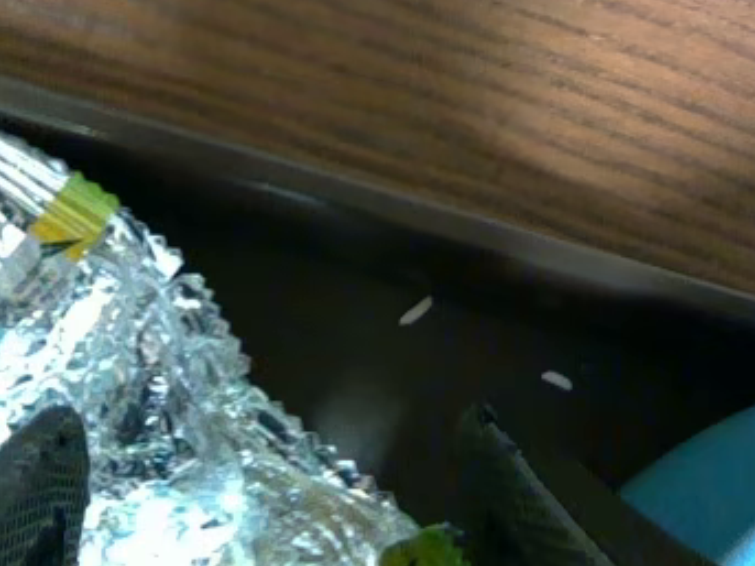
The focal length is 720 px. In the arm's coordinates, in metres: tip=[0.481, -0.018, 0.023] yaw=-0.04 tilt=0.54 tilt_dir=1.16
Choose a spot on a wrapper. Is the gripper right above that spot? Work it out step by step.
Wrapper: at (16, 307)
Spot straight below the gripper: (247, 412)
Gap right in the image ≈ -0.035 m
Gap up in the image ≈ 0.017 m
Image right, in the arm's axes = (cos(yaw), sin(yaw)) = (cos(-0.04), sin(-0.04)) = (0.999, -0.040)
Image up, in the arm's axes = (-sin(yaw), cos(yaw)) = (0.040, 0.999)
Move = gap right × image right + gap up × image up = -0.035 × (0.999, -0.040) + 0.017 × (0.040, 0.999) = (-0.034, 0.018) m
Target = tip + move = (0.481, -0.018) + (-0.034, 0.018) = (0.447, 0.000) m
Distance to move = √((-0.034)² + 0.018²) = 0.038 m
Lined up (within 0.02 m)? 0.038 ≥ 0.02, so no
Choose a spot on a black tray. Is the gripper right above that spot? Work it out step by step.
Black tray: at (320, 252)
Spot straight below the gripper: (247, 412)
Gap right in the image ≈ 0.014 m
Gap up in the image ≈ 0.025 m
Image right, in the arm's axes = (cos(yaw), sin(yaw)) = (cos(-0.04), sin(-0.04)) = (0.999, -0.040)
Image up, in the arm's axes = (-sin(yaw), cos(yaw)) = (0.040, 0.999)
Move = gap right × image right + gap up × image up = 0.014 × (0.999, -0.040) + 0.025 × (0.040, 0.999) = (0.015, 0.024) m
Target = tip + move = (0.481, -0.018) + (0.015, 0.024) = (0.496, 0.006) m
Distance to move = √(0.015² + 0.024²) = 0.028 m
Lined up (within 0.02 m)? 0.028 ≥ 0.02, so no
